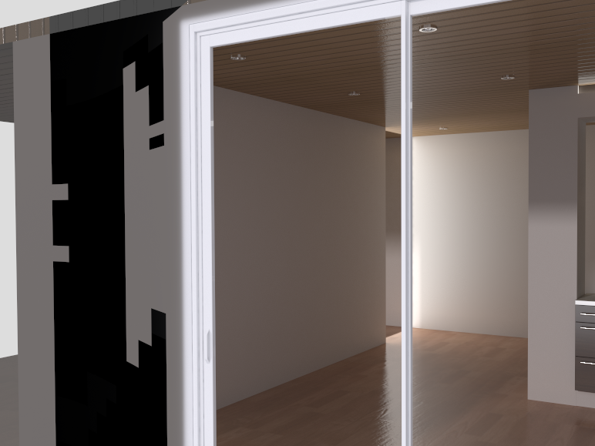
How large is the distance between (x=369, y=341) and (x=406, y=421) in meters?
5.32

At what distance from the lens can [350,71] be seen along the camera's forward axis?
16.7ft

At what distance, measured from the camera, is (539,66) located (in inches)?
195

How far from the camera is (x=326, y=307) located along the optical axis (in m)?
7.28

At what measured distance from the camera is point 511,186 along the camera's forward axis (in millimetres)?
8905

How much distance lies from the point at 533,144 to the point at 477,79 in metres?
0.89

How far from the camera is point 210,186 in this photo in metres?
3.42

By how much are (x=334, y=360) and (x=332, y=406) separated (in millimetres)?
1656

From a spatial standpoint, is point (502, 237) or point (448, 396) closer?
point (448, 396)

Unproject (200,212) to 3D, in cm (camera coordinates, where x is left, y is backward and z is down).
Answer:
(49, -345, -5)

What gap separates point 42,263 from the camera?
408 centimetres

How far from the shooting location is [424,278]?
9.56m

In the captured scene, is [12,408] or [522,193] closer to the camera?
[12,408]

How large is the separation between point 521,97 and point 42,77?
13.9 feet

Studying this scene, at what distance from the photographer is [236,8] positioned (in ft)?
10.8

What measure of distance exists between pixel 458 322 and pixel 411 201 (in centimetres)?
680

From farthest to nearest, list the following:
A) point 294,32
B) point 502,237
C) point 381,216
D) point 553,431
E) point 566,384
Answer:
point 502,237, point 381,216, point 566,384, point 553,431, point 294,32

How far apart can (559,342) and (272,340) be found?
2.55 m

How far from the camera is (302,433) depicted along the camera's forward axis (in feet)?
16.7

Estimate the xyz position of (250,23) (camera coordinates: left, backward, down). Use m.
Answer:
(0.22, -3.27, -0.95)

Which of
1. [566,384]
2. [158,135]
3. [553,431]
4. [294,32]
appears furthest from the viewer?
[566,384]

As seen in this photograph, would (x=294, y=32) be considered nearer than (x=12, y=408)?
Yes

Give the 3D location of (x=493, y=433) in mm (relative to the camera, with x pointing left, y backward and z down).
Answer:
(-1459, -5058, 1565)
